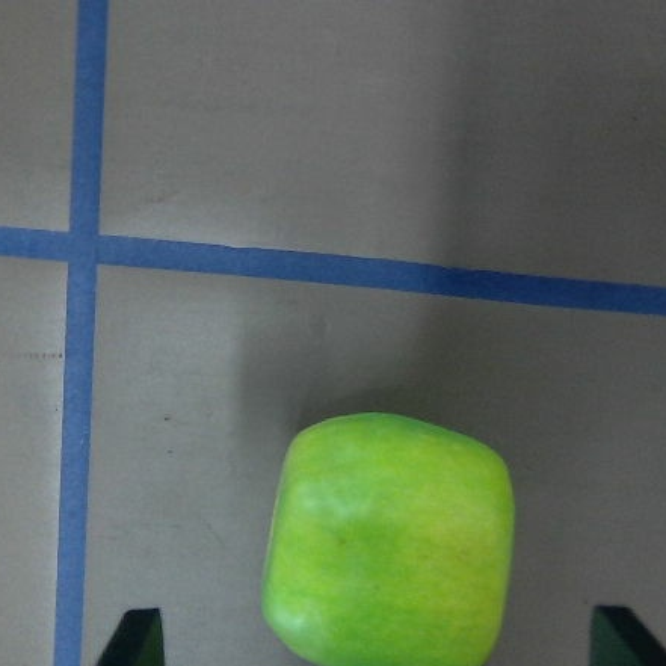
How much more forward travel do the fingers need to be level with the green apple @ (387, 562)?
1.0 in.
